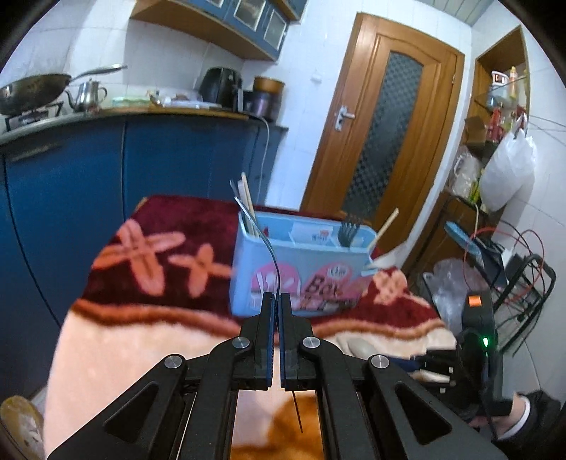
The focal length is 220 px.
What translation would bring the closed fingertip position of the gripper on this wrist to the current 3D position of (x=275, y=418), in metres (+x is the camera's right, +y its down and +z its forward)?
(-0.003, 0.124, 0.020)

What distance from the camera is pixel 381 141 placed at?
1.228 m

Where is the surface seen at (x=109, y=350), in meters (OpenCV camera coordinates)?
(-0.169, 0.109, 0.149)

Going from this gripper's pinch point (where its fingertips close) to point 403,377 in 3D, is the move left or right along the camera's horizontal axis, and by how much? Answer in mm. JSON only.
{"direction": "right", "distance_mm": 43}

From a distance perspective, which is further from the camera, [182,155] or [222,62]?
[222,62]

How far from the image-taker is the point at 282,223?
264mm

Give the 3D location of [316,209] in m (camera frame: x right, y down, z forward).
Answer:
(0.276, -0.236, 1.560)

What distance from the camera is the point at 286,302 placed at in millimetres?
111

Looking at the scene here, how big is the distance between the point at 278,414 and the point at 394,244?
1.600 metres

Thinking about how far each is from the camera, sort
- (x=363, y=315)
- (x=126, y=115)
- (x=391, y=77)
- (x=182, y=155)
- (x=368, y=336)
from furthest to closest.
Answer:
(x=391, y=77), (x=182, y=155), (x=126, y=115), (x=363, y=315), (x=368, y=336)

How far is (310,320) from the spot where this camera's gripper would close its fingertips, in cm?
15.8

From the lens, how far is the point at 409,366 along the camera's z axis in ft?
0.617

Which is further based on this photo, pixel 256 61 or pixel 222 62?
pixel 256 61

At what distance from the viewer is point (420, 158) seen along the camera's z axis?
1181mm

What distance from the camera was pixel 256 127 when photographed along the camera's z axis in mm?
1127

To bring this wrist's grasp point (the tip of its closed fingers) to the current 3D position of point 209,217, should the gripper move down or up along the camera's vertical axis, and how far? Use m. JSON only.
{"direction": "up", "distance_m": 0.084}

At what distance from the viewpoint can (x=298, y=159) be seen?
1.543m

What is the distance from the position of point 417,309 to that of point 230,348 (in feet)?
1.264

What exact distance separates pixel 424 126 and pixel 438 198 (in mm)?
499

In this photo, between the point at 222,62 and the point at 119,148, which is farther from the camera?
the point at 222,62

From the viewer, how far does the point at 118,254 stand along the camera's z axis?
25.9 cm

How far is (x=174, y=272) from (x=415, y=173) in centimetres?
154.1

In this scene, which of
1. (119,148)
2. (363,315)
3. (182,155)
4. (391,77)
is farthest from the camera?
(391,77)

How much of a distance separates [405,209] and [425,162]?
0.378 m

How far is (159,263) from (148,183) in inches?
19.92

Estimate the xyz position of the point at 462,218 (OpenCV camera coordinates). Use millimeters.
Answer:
(706, -90, 617)

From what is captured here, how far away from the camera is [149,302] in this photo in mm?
222
